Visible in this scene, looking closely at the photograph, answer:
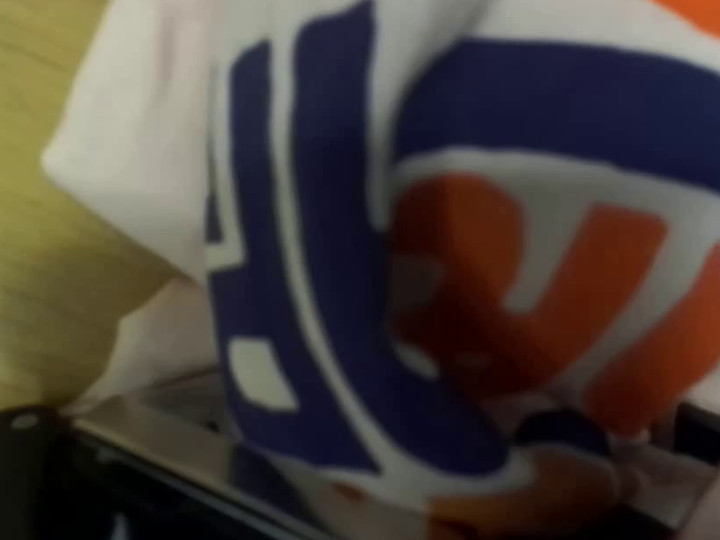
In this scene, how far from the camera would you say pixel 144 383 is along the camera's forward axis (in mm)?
119

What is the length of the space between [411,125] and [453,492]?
4.9 cm

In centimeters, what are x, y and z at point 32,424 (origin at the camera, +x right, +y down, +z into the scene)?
(-5.1, 2.4, 9.7)

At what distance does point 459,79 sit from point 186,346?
2.71 inches

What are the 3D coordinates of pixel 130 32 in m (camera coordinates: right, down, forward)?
(-0.037, -0.038, 0.100)

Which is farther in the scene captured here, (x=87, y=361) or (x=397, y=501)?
(x=87, y=361)

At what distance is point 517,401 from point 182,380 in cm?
5.9

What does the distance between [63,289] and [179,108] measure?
0.128ft

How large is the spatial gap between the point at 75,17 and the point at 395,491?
0.09m

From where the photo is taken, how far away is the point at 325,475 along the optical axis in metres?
0.09

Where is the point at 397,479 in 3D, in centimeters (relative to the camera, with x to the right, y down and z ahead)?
(0.5, 2.7, 8.6)

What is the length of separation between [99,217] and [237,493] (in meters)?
0.06

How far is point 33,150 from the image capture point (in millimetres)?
102

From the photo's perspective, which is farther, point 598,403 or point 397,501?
point 598,403

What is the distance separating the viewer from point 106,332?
0.12 metres

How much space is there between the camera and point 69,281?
11.2 cm

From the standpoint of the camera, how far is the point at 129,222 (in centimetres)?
11.0

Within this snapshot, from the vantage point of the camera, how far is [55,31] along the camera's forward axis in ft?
0.32

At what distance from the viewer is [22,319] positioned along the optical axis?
0.11m

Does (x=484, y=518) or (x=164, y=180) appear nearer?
(x=484, y=518)

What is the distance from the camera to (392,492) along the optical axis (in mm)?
86
